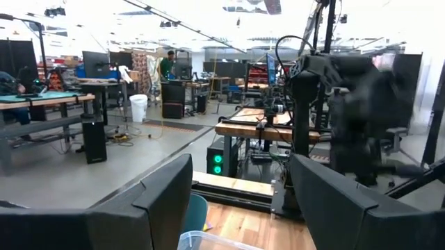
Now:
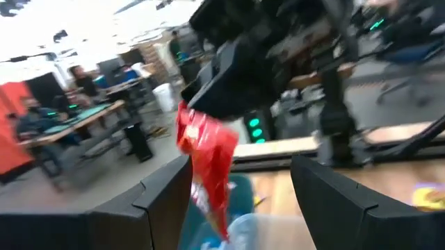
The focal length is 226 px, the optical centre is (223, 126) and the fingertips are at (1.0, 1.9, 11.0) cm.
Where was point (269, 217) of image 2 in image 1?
[216, 237]
